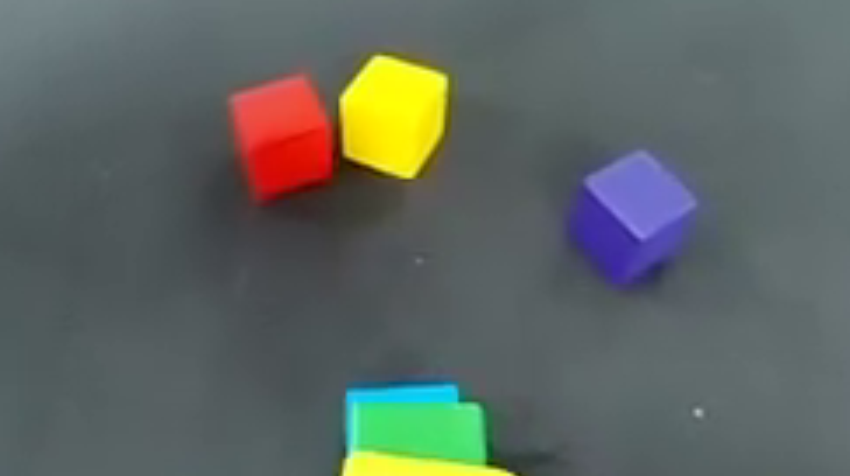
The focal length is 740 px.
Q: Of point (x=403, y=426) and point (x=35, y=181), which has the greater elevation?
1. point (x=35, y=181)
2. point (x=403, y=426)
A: 2.
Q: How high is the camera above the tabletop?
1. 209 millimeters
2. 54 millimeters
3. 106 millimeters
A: 1.
